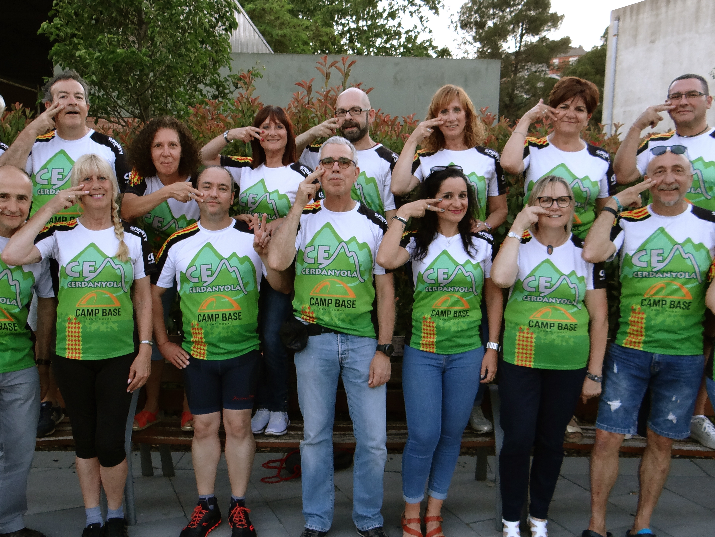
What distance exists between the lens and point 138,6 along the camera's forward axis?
824 cm

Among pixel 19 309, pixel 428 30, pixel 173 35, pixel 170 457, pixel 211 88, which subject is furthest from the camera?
pixel 428 30

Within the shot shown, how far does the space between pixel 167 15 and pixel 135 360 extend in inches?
242

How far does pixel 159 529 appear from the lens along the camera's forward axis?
3607mm

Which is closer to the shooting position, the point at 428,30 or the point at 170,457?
the point at 170,457

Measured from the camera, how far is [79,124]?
3.75 meters

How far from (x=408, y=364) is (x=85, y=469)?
6.08 feet

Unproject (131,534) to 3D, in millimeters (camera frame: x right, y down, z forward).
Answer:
(-1292, 1517, 3547)

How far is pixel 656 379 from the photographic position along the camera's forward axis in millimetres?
3415

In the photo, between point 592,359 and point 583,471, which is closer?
point 592,359

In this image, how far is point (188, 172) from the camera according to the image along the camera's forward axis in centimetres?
394

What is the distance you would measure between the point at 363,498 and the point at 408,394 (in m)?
0.64

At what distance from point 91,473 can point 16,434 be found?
17.4 inches

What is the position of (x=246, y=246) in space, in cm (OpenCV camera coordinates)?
(-62, -12, 350)

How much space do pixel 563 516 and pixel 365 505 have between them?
1285mm

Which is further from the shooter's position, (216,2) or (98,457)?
(216,2)

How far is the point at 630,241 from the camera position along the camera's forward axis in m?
3.41

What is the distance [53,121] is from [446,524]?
3336 mm

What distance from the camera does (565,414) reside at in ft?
11.0

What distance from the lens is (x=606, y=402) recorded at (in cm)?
345

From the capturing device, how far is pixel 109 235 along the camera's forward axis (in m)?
3.36

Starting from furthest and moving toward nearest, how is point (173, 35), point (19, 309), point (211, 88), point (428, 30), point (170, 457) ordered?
point (428, 30), point (211, 88), point (173, 35), point (170, 457), point (19, 309)

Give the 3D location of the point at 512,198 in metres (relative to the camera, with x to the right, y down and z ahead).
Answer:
(1.06, -0.48, 4.28)
